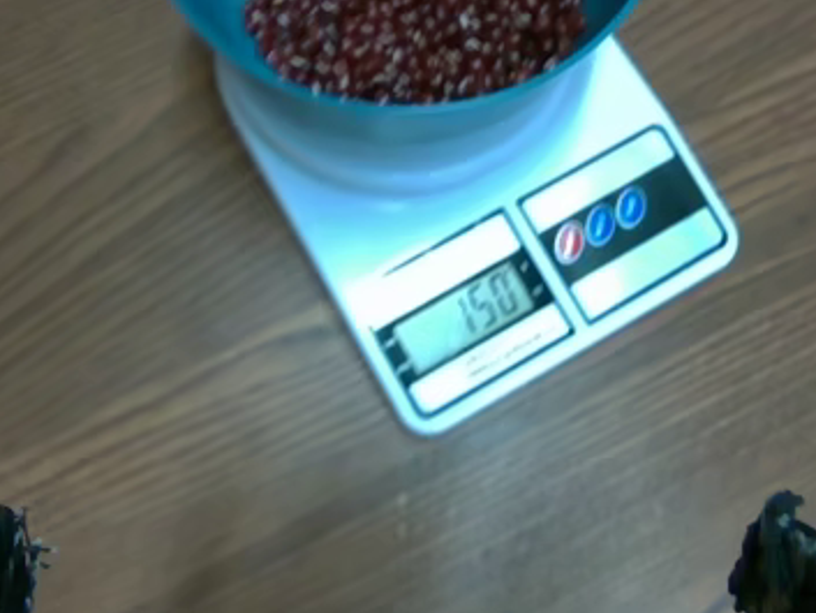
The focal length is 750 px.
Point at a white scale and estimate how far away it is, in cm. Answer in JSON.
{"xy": [502, 237], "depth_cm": 29.1}
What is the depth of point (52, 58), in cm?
33.3
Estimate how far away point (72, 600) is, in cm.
28.0
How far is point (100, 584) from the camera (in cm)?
28.1
